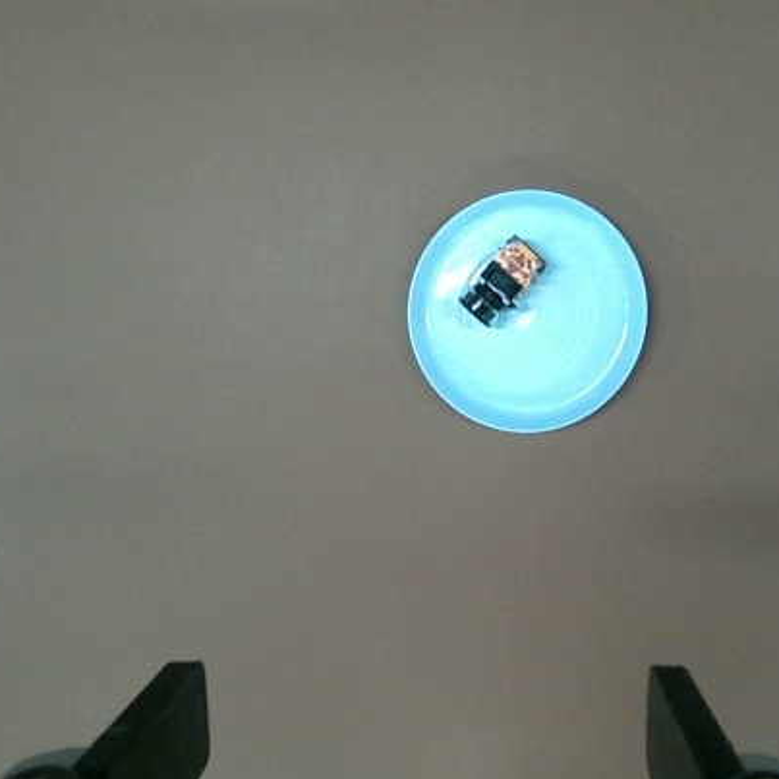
Is the blue plate located at (x=555, y=356) more than 10 in in width?

No.

